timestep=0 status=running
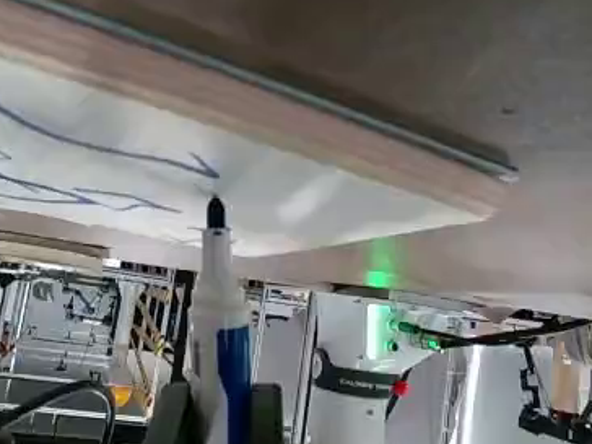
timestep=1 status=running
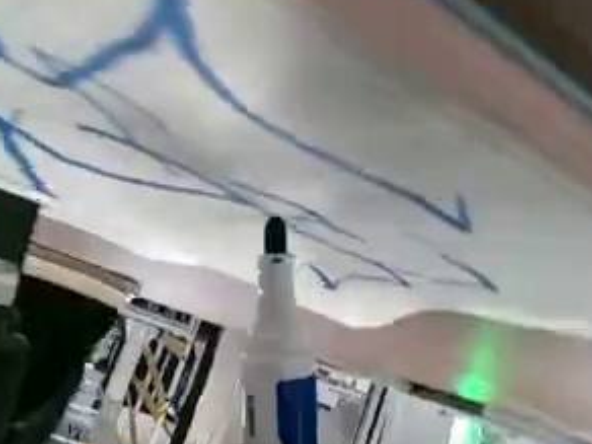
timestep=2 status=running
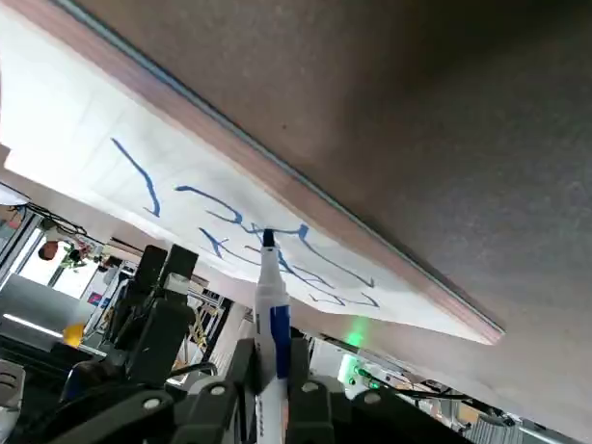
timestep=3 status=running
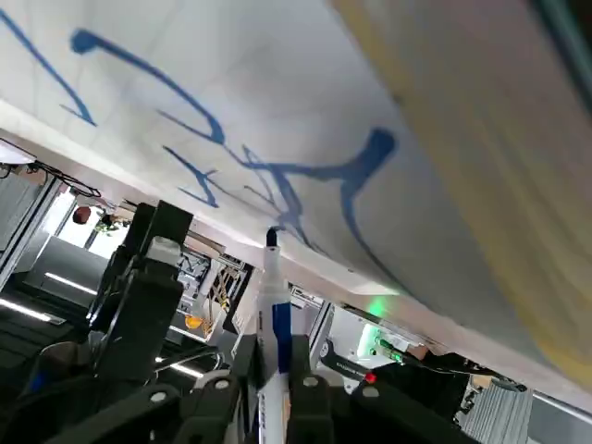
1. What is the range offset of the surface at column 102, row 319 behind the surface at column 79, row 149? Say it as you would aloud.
nine centimetres
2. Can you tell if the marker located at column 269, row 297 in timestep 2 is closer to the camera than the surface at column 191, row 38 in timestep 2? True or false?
false
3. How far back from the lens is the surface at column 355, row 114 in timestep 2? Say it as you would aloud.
seven centimetres
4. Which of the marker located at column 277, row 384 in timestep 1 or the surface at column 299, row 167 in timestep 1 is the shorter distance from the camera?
the surface at column 299, row 167 in timestep 1
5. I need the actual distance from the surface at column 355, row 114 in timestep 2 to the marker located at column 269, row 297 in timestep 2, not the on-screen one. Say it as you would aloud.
nine centimetres
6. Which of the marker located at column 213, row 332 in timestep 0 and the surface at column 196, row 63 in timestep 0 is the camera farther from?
the marker located at column 213, row 332 in timestep 0
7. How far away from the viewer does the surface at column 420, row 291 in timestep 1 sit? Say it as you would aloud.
sixteen centimetres
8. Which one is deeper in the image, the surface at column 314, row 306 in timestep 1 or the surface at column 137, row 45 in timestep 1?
the surface at column 314, row 306 in timestep 1
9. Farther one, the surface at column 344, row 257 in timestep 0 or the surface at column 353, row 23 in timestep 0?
the surface at column 344, row 257 in timestep 0
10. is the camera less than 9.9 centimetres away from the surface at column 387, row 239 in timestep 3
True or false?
true
